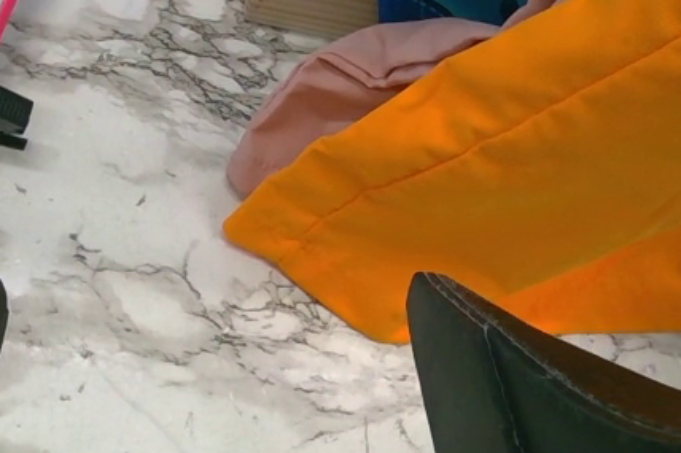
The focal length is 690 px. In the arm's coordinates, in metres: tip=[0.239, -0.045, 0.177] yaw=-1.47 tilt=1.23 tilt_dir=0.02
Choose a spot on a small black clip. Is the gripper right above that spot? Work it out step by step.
Small black clip: at (0, 107)
Going straight down, the gripper lands at: (142, 373)
Error right in the image: about -0.065 m
Error up in the image: about 0.098 m
Image right, in the arm's axes = (cos(yaw), sin(yaw)) = (cos(-1.47), sin(-1.47)) = (0.101, -0.995)
Image up, in the arm's axes = (-sin(yaw), cos(yaw)) = (0.995, 0.101)
Move = error right * image right + error up * image up = -0.065 * (0.101, -0.995) + 0.098 * (0.995, 0.101) = (0.091, 0.075) m
Target = tip + move = (0.239, -0.045) + (0.091, 0.075) = (0.330, 0.030) m
Length of the move = sqrt(0.091^2 + 0.075^2) = 0.118 m
Lined up (within 0.02 m)? 0.118 >= 0.02, so no
